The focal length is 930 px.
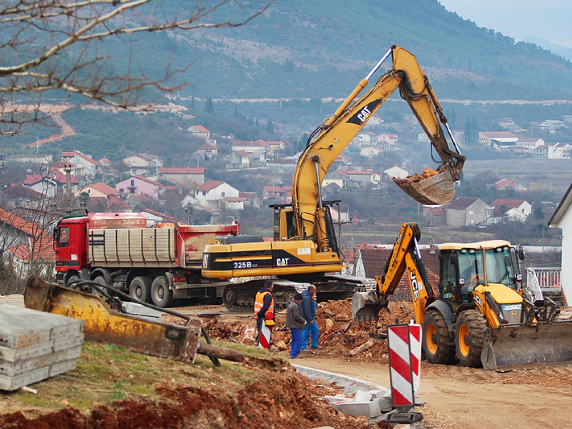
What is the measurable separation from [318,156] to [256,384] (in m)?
15.4

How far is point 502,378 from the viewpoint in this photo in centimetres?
1478

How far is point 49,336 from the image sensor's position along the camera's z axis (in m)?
8.36

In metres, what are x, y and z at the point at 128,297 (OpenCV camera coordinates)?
(-1.88, 1.00, 11.04)

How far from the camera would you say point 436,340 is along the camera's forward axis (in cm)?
1697

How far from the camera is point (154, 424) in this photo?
27.1ft

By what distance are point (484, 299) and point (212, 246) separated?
9.94 meters

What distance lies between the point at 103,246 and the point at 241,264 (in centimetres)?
681

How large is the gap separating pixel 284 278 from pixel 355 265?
1250 inches

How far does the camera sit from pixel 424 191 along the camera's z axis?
2141 centimetres

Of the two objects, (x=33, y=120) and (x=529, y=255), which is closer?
(x=33, y=120)

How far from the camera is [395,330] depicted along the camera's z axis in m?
11.1

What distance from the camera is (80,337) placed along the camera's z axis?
8.83 meters

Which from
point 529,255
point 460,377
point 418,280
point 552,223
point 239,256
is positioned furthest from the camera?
point 529,255

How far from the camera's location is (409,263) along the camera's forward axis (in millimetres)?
18256

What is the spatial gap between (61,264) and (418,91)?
557 inches

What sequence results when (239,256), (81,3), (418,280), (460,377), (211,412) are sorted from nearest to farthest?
(81,3)
(211,412)
(460,377)
(418,280)
(239,256)

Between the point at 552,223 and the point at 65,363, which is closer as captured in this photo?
the point at 65,363

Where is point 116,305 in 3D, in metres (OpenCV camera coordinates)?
(-2.03, 1.09, 11.09)

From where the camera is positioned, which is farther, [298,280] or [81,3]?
[298,280]

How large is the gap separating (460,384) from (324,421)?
451 centimetres

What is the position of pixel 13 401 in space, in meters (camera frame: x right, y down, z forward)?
(-2.30, 1.58, 7.83)

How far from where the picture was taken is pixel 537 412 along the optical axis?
1182cm
